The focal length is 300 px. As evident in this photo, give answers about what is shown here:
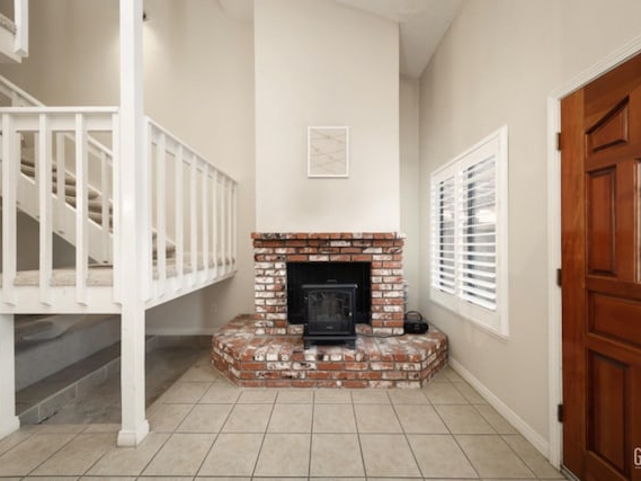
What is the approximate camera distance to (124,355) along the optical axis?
182 cm

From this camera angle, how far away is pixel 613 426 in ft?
4.46

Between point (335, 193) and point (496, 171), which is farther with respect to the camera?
point (335, 193)

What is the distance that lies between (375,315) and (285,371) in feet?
3.42

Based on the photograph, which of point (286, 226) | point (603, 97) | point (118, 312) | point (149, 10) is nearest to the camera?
point (603, 97)

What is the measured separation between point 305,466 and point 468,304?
1757 millimetres

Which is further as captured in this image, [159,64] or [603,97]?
[159,64]

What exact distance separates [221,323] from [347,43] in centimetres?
347

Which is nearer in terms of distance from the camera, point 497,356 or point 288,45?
point 497,356

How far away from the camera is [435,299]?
3.31 meters

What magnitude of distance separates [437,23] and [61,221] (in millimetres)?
3927

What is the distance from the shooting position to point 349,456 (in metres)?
1.70

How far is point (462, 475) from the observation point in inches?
61.6

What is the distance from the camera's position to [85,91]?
12.3 ft

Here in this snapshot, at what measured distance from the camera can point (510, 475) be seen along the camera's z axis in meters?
1.57

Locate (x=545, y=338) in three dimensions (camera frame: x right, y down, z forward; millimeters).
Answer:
(1269, 553, 1719)

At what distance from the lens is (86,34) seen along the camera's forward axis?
3.76 meters

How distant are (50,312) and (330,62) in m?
3.17

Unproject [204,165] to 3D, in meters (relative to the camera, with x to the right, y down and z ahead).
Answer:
(-1.08, -0.70, 2.80)

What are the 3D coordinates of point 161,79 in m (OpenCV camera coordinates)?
(-1.96, -1.99, 3.73)

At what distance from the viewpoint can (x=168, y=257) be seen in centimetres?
336

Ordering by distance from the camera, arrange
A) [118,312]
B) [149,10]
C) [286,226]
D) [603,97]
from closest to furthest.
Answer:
[603,97] → [118,312] → [286,226] → [149,10]

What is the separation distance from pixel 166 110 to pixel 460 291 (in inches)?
154
